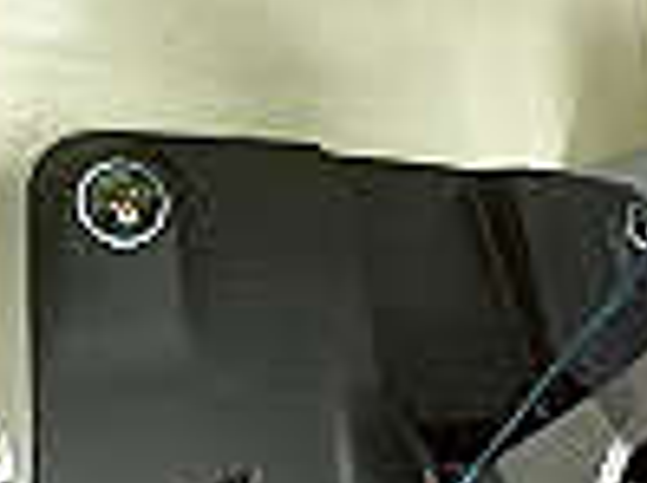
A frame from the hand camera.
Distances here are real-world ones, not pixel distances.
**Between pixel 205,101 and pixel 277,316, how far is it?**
Best guess: 17.0 inches.

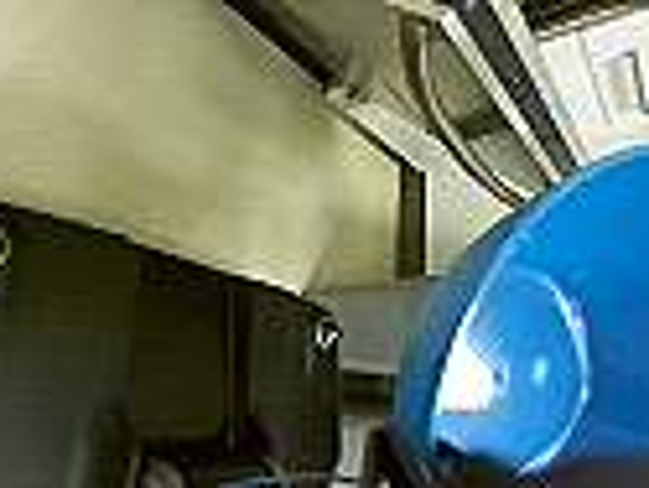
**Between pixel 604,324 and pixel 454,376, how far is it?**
Best guess: 2.6 inches.

